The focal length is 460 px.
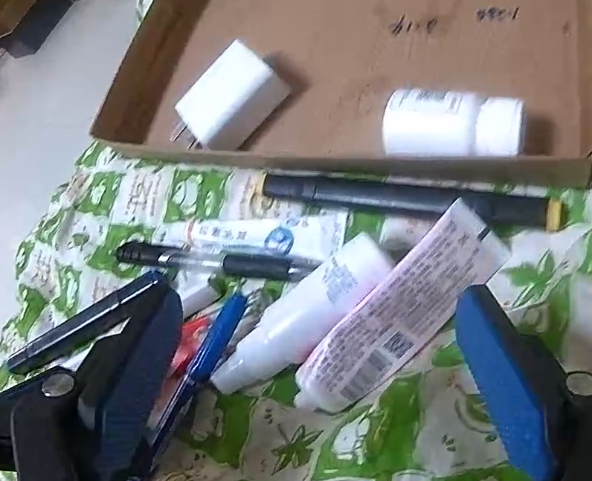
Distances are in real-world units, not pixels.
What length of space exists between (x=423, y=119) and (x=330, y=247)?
75mm

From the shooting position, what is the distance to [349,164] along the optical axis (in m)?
0.199

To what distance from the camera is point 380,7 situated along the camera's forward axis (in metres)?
0.244

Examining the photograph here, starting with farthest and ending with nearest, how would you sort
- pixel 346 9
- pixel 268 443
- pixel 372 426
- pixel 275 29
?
pixel 275 29 > pixel 346 9 > pixel 268 443 > pixel 372 426

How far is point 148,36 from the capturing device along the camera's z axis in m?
0.315

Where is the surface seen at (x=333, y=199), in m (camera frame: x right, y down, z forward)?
(0.018, -0.019, 0.213)

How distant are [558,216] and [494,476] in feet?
0.335

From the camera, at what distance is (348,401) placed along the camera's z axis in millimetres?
181

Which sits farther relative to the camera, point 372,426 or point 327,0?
point 327,0

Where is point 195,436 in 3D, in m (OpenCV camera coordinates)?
(-0.049, 0.098, 0.207)

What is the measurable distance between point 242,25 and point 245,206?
14.9 cm

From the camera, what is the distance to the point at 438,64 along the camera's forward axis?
0.213 m

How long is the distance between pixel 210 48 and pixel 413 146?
0.204m

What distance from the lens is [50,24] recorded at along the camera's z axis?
225.6 centimetres

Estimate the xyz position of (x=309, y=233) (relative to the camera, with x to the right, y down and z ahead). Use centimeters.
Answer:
(0.6, -0.3, 22.2)

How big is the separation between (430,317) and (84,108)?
1.719 metres

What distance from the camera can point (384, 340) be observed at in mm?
178

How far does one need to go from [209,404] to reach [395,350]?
3.71 inches

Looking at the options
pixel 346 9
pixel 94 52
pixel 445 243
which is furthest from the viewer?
pixel 94 52

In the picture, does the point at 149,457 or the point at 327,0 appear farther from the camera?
the point at 327,0

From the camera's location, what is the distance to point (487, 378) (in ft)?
0.300

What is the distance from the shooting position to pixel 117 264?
10.75 inches

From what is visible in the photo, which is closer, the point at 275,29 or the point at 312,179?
the point at 312,179
